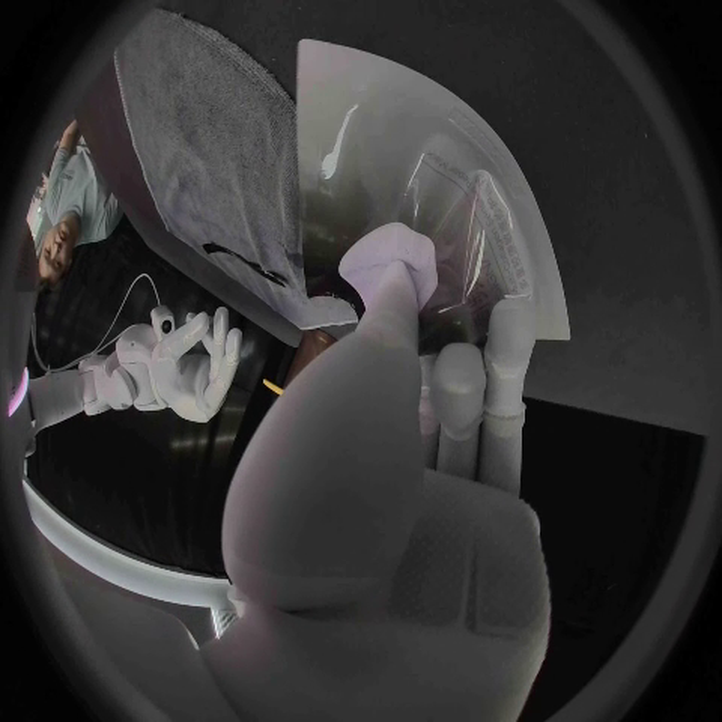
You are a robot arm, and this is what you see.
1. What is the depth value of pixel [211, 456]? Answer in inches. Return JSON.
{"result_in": 40.0}
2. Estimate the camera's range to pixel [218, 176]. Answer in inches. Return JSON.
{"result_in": 4.0}
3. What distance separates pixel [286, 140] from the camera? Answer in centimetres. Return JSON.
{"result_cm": 7.2}
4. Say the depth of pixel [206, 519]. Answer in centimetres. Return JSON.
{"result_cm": 96.1}
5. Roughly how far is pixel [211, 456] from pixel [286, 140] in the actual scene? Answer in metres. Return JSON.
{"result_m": 1.442}
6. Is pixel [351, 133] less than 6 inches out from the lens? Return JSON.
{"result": true}
